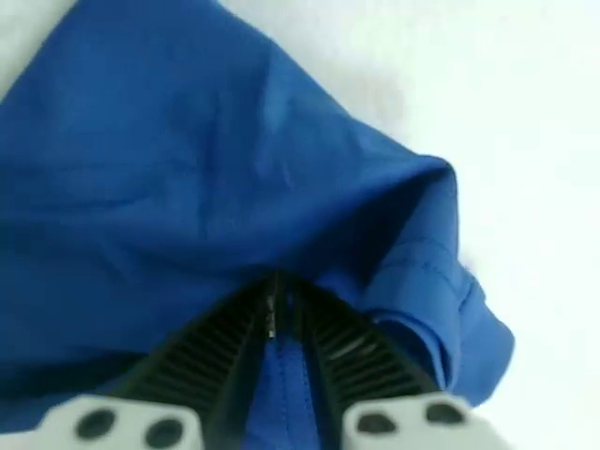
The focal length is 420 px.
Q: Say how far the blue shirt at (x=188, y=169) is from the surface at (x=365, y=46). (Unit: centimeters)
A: ~7.0 cm
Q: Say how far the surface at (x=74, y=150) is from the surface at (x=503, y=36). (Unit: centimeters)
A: ~14.3 cm
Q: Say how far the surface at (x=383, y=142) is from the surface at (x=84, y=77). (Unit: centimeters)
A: ~9.6 cm
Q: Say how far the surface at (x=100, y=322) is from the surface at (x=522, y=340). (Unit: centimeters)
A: ~15.4 cm
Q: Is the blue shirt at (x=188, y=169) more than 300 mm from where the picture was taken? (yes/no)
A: no
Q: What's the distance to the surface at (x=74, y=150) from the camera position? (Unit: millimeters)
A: ~136 mm
